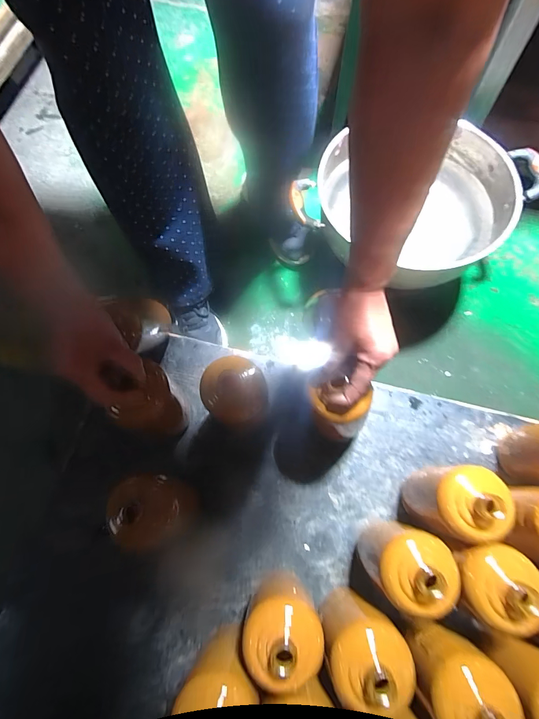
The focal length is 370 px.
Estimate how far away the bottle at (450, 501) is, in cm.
46.4
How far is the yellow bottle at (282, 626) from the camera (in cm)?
42.3
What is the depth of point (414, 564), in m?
0.407
